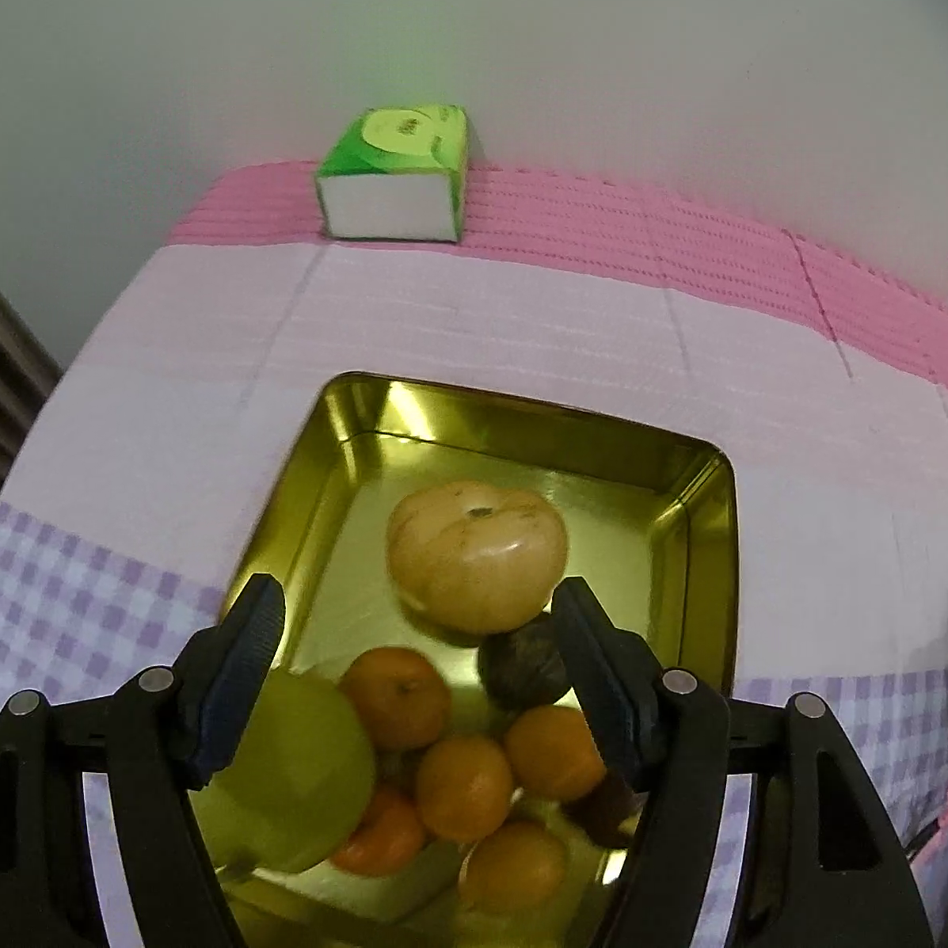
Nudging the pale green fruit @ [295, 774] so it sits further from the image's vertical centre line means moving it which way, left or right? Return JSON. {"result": "left"}
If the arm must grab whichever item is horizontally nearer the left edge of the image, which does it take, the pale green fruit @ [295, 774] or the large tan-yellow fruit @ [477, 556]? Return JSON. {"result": "the pale green fruit"}
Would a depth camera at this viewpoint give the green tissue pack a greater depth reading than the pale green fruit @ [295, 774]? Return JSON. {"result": "yes"}
